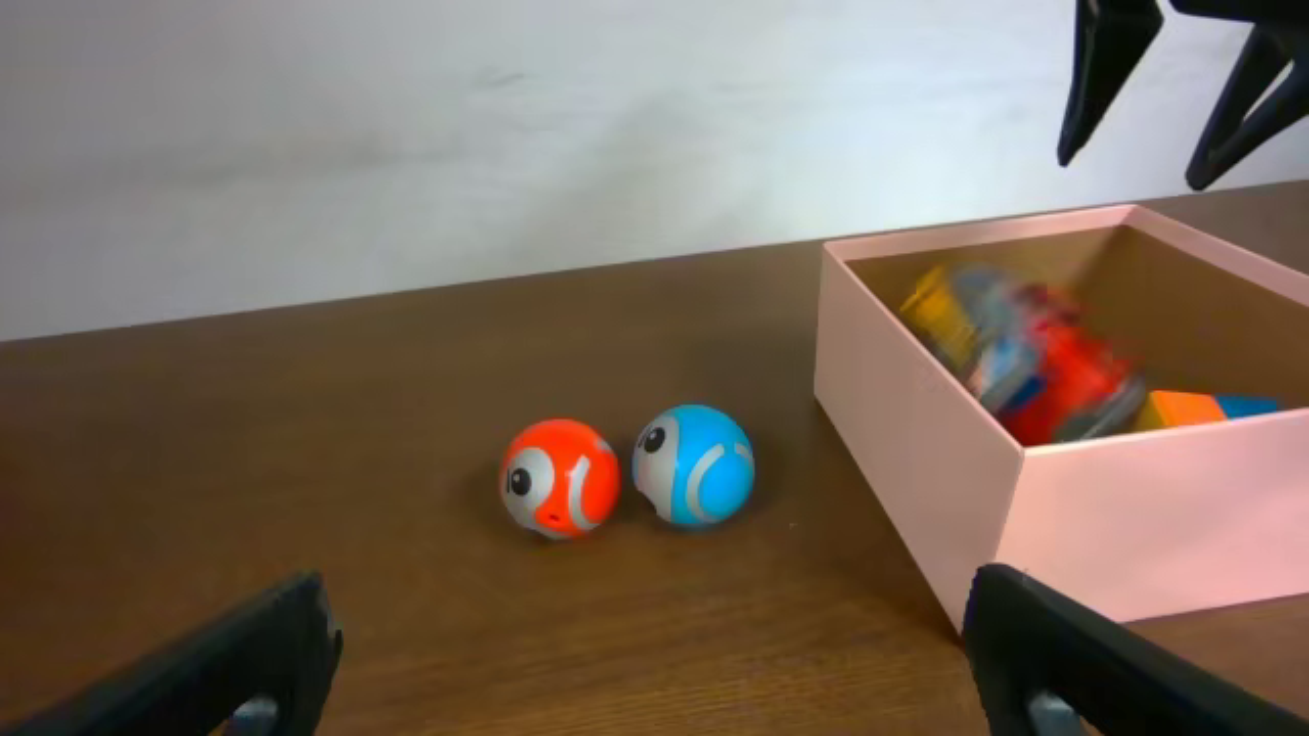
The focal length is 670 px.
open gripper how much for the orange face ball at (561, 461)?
About 55 mm

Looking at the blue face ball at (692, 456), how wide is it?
About 53 mm

